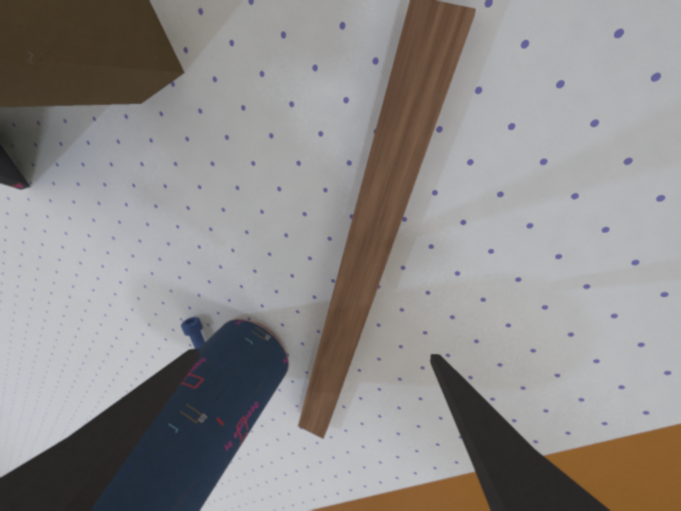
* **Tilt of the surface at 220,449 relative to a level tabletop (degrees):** 90
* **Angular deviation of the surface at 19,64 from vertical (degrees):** 0
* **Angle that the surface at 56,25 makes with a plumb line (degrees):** 0
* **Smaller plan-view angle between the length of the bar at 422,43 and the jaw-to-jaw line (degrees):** 78
